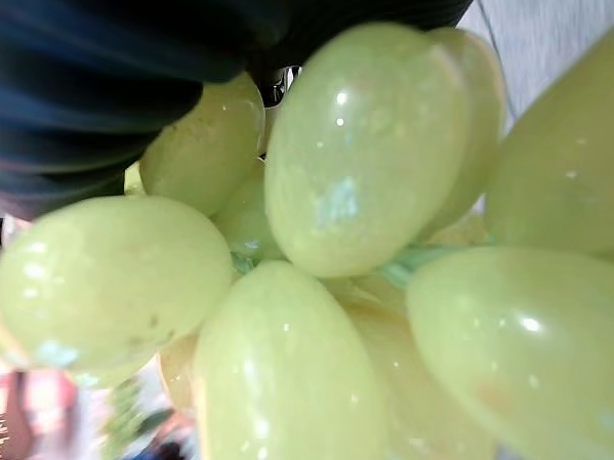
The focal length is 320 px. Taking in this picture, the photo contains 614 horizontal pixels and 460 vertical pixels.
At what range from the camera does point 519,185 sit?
0.064 m

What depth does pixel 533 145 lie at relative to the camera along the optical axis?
6.3cm

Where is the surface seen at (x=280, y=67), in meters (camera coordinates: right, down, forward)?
(-0.006, -0.035, 0.072)

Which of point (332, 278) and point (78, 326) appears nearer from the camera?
point (78, 326)

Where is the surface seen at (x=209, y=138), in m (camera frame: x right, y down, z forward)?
(-0.024, -0.022, 0.078)

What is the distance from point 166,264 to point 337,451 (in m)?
0.053

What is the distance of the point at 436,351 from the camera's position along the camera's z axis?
2.45 inches

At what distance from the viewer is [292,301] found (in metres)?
0.069

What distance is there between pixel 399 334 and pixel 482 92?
0.167ft

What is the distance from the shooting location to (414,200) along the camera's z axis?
0.215 feet

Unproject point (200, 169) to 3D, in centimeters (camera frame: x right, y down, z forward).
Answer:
(-2.6, -1.5, 8.0)

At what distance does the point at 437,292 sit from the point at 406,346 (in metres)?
0.013

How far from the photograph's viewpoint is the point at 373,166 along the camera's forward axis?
0.062 m

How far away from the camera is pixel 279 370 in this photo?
60 mm

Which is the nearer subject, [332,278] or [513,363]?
[513,363]

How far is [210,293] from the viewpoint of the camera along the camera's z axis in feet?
0.233

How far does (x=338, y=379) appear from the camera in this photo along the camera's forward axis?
6.3 cm

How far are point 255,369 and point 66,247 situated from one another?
0.136 ft

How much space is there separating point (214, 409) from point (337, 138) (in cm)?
5.8

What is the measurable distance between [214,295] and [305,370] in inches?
1.03

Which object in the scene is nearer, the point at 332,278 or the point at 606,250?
the point at 606,250
